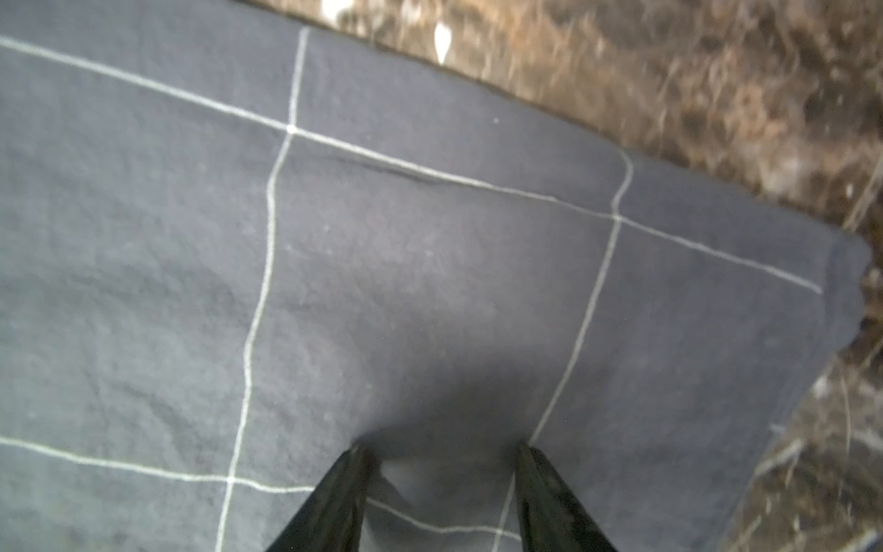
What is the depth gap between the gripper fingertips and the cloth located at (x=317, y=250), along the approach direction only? About 0.8 in
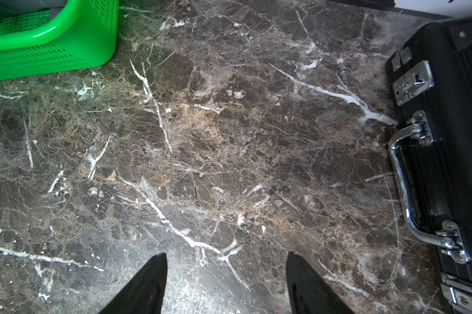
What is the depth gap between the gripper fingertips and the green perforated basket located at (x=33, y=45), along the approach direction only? About 8.3 in
